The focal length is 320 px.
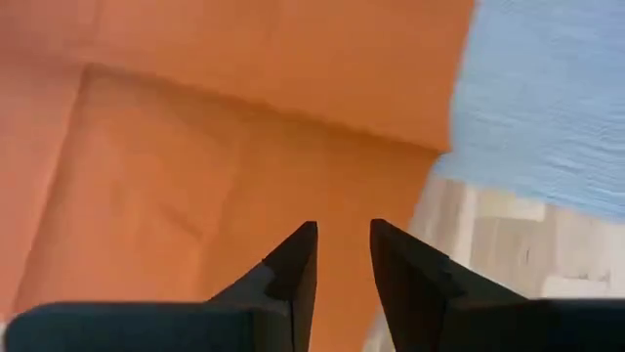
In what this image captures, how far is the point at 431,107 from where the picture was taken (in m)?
0.206

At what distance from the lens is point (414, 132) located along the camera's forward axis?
20.7 cm

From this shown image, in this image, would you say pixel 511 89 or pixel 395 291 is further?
pixel 511 89

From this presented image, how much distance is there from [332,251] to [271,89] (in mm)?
116

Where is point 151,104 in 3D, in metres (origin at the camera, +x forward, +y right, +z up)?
(0.216, -0.112, 0.051)

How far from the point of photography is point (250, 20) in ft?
0.689

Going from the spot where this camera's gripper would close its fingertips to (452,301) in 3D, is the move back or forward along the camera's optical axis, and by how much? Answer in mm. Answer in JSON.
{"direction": "back", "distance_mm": 54}

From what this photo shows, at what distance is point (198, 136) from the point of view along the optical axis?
8.47 inches

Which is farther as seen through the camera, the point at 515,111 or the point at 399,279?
the point at 515,111

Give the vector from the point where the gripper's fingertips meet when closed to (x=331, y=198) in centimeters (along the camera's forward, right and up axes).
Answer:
(10.2, 0.1, 0.6)

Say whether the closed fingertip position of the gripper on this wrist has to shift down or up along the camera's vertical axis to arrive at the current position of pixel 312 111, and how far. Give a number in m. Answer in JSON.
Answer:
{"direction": "up", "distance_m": 0.064}

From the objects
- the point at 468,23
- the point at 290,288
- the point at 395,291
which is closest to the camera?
the point at 290,288

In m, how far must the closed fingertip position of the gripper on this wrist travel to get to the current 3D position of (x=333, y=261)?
0.110

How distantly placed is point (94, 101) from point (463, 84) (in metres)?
0.251

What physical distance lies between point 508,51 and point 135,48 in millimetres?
249

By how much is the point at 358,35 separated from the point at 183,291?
212mm

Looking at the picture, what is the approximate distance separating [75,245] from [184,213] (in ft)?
0.278

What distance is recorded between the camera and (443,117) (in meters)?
0.206

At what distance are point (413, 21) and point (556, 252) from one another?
178mm

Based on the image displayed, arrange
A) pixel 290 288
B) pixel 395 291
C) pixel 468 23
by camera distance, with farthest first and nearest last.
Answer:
1. pixel 468 23
2. pixel 395 291
3. pixel 290 288

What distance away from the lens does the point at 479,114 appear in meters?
0.204

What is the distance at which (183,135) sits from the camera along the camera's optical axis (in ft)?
0.708

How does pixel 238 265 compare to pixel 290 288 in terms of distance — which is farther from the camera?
pixel 238 265

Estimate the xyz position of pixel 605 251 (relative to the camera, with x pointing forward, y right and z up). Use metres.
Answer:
(0.203, 0.188, -0.047)

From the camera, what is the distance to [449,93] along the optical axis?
0.672ft

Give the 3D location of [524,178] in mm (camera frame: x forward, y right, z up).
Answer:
(204, 137, 0)

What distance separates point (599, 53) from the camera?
0.198 metres
